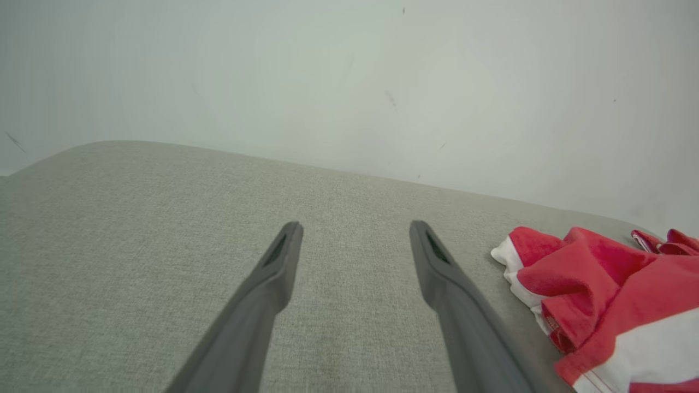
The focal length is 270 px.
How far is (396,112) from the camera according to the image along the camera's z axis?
0.60 meters

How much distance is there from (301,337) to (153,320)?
0.297 ft

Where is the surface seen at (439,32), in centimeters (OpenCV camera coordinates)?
(18.3, -31.3, 51.7)

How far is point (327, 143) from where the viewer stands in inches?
24.81

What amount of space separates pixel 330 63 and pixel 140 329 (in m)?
0.52

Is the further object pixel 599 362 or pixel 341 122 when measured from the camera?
pixel 341 122

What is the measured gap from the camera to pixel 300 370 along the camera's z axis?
0.493 feet

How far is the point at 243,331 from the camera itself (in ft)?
0.20

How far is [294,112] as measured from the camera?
1.928 ft

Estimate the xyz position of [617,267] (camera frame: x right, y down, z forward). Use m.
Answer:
(0.238, 0.067, 0.223)

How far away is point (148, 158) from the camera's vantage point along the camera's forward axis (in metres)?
0.33

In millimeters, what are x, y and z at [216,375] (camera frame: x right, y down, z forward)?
(-26, 37, 53)

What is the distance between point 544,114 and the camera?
613 millimetres

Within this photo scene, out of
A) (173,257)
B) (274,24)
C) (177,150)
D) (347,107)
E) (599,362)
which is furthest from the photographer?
(347,107)

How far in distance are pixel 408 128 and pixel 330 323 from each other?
1.724 ft

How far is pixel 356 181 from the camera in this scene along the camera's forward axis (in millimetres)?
366

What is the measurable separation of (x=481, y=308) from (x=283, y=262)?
55 millimetres

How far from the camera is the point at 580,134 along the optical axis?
2.114ft

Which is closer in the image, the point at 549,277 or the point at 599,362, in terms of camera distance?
the point at 599,362

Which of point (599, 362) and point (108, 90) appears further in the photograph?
point (108, 90)

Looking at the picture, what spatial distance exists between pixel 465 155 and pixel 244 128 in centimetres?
53.5

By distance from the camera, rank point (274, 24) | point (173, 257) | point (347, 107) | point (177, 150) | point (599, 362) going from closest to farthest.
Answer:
1. point (599, 362)
2. point (173, 257)
3. point (177, 150)
4. point (274, 24)
5. point (347, 107)
